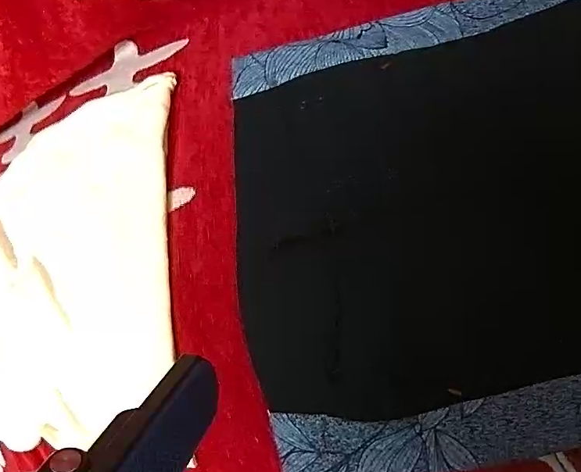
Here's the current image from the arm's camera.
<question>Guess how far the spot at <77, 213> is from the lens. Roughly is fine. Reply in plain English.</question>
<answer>Along the camera's viewing axis, the spot at <77, 213> is 46 centimeters out.</answer>
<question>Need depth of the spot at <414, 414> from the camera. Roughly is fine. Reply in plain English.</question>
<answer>The camera's distance to the spot at <414, 414> comes out to 30 centimeters.</answer>
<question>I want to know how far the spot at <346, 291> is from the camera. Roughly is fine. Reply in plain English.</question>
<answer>Seen from the camera, the spot at <346, 291> lies at a depth of 33 centimeters.</answer>
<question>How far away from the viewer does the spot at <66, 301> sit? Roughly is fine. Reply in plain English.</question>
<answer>The distance between the lens and the spot at <66, 301> is 44 centimeters.</answer>
